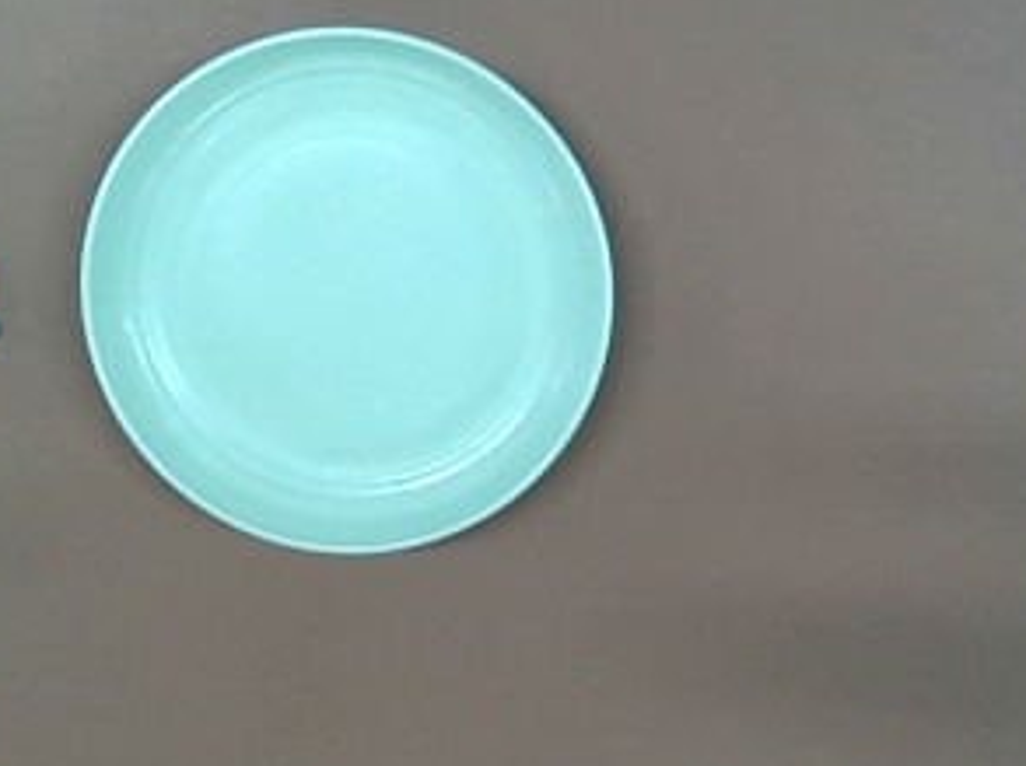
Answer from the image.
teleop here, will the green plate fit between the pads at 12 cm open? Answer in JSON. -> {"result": false}
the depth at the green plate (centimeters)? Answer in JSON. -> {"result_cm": 52.5}
